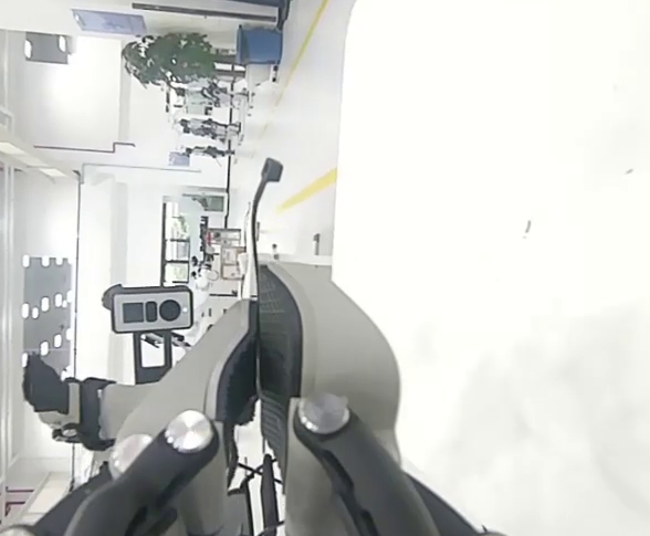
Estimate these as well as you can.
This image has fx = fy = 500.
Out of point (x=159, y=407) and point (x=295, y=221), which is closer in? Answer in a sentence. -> Point (x=159, y=407) is nearer.
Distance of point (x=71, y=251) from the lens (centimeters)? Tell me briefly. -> Around 651 cm.
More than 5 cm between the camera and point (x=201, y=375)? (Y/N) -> Y.
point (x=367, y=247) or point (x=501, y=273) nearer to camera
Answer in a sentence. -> Point (x=501, y=273) is closest.
